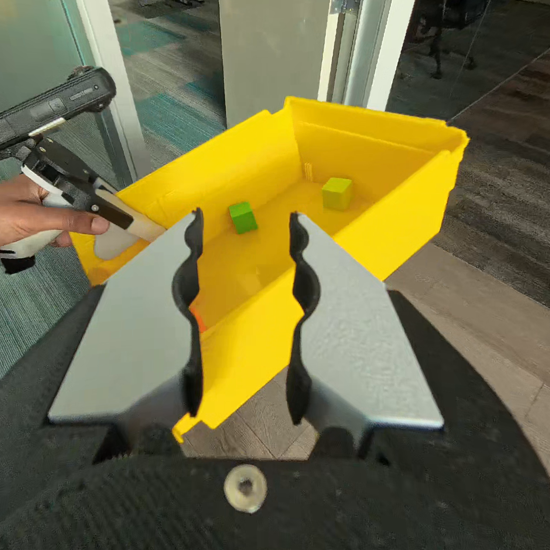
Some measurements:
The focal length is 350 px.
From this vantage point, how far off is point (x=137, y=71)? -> approx. 290.1cm
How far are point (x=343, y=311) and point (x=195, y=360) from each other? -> approx. 3.7cm
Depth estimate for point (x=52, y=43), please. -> approx. 58.6cm
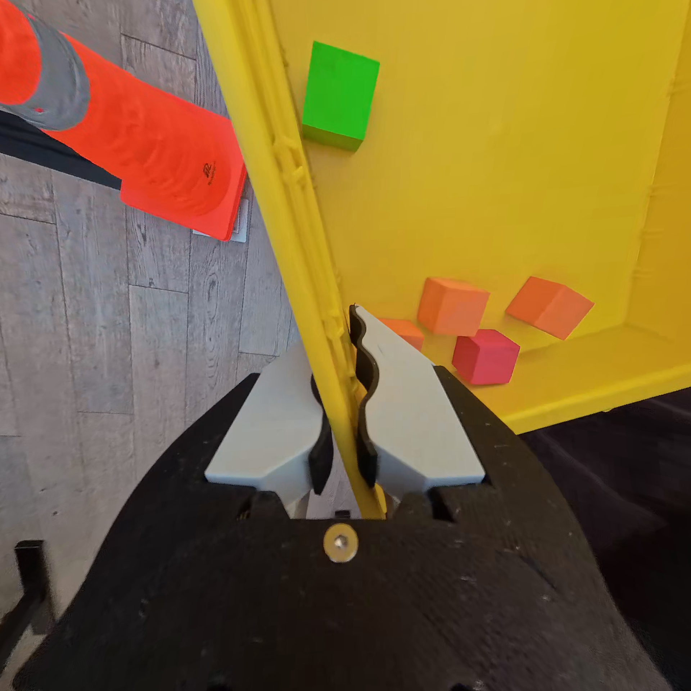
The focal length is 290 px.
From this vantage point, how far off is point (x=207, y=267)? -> approx. 91.9cm
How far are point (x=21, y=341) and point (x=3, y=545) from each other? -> approx. 88.9cm
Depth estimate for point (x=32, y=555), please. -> approx. 113.6cm
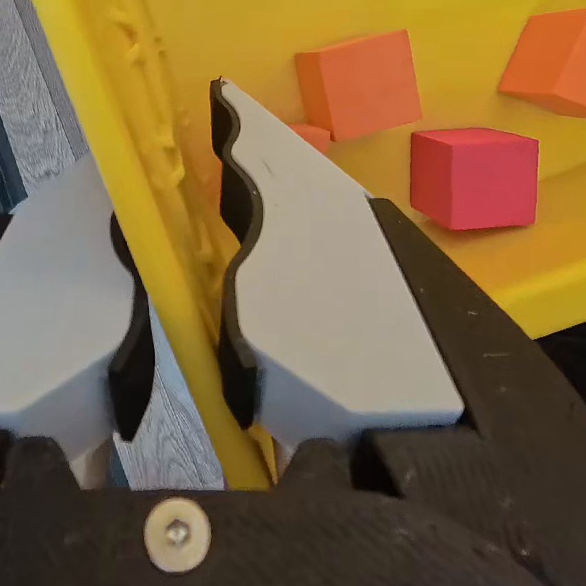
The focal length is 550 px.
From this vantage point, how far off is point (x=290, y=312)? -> approx. 8.1cm
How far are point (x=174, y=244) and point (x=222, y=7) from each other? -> approx. 10.4cm
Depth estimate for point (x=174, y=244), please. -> approx. 8.7cm
